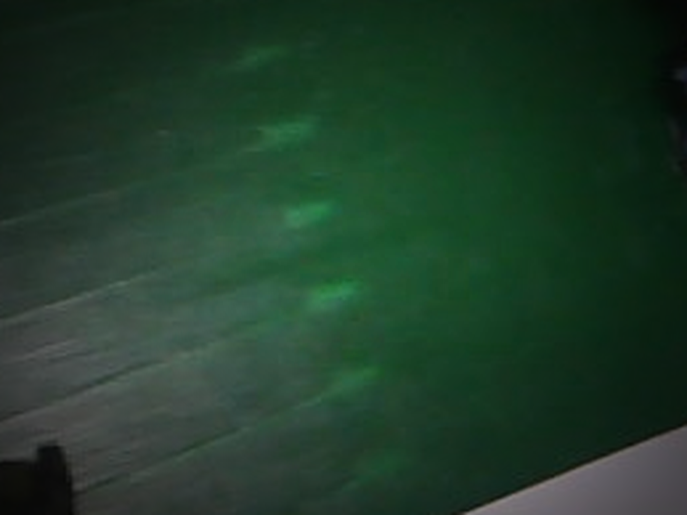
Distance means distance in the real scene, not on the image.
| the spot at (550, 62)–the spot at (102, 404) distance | 10.4 centimetres |
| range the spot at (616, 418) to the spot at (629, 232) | 3.6 centimetres |
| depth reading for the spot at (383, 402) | 23.1 centimetres |
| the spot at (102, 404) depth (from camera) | 21.8 centimetres |
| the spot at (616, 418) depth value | 24.2 centimetres |
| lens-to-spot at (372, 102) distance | 24.0 centimetres |
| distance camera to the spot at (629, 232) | 24.7 centimetres |
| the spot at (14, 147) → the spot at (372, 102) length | 6.2 centimetres |
